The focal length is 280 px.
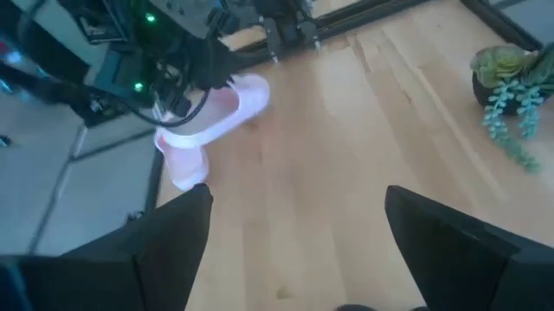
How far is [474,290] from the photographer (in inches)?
2.53

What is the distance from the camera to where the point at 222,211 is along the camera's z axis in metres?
0.51

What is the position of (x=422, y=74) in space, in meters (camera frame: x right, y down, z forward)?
(0.272, -0.147, 0.515)

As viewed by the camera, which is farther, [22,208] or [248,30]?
[22,208]

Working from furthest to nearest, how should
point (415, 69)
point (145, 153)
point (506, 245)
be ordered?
point (145, 153) → point (415, 69) → point (506, 245)

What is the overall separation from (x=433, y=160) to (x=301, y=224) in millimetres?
222

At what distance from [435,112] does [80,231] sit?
6.331 feet

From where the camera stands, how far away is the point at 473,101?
0.45 meters

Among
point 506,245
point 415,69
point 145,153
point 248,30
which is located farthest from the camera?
point 145,153

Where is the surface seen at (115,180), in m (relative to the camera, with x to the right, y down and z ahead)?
(-1.037, 0.169, 1.803)

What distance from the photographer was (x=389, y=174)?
432mm

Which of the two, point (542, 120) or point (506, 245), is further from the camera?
point (542, 120)

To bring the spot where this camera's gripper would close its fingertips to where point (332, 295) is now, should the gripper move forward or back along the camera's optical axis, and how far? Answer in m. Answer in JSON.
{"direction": "forward", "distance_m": 0.256}

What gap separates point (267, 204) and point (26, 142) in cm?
307.1

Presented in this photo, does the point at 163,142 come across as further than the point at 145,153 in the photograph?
No

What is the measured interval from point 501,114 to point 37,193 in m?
2.65

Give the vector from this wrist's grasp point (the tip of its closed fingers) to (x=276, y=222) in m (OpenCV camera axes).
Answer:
(-0.010, 0.093, 0.346)

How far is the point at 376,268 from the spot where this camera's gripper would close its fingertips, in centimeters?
31.3

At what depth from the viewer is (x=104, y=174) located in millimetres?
1875

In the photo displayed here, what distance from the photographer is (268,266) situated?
1.372 ft

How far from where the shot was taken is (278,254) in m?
0.42

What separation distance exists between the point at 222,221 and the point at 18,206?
7.756 feet

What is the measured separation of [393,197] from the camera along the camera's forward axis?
100 millimetres

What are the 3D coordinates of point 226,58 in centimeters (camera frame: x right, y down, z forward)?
(-6.8, -13.1, 38.4)

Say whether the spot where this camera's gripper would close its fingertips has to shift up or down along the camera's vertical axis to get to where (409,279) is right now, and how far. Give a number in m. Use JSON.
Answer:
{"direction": "down", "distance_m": 0.138}

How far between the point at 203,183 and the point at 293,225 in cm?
21.7

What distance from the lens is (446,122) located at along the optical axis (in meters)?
0.45
